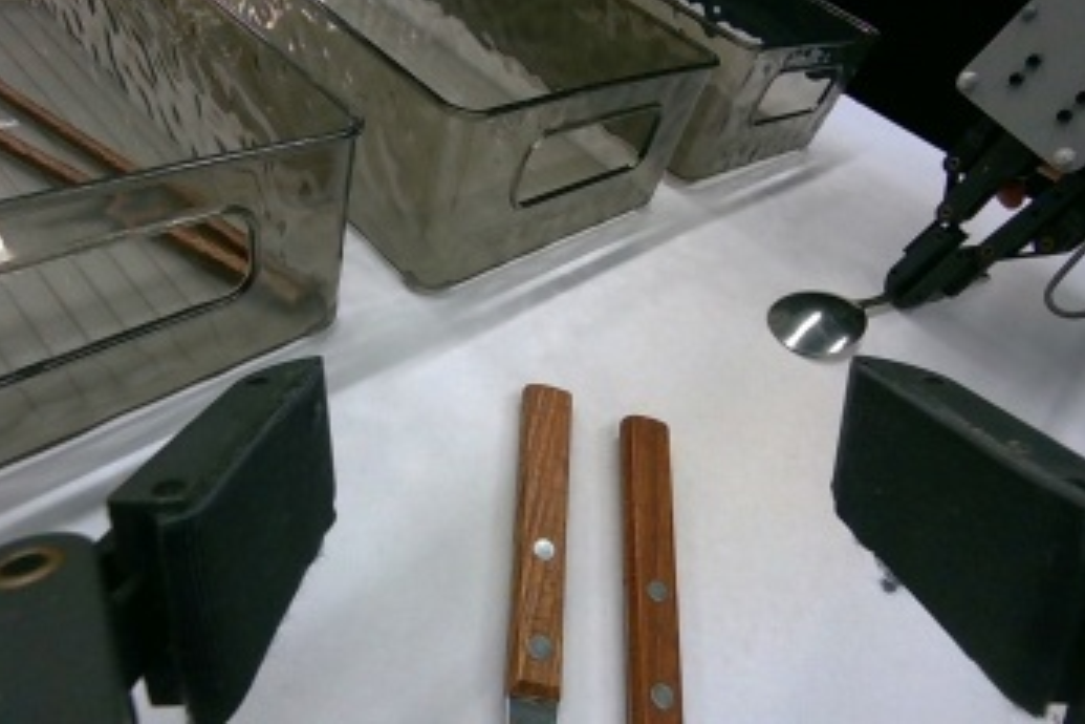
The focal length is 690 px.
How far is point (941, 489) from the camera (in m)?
0.079
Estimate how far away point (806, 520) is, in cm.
23.1
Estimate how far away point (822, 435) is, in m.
0.262
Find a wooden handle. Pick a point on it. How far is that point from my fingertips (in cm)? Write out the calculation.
Where the fingertips would meet: at (589, 392), depth: about 11.4 cm
Wooden handle: at (646, 432), depth: about 22.3 cm
Ahead = object depth - fingertip depth = 22.3 - 11.4 = 10.9 cm
Right of the fingertips: about 2.8 cm
Down from the fingertips: about 2.1 cm
Straight-line distance = sqrt(ahead^2 + right^2 + down^2) = sqrt(10.9^2 + 2.8^2 + 2.1^2) = 11.4 cm
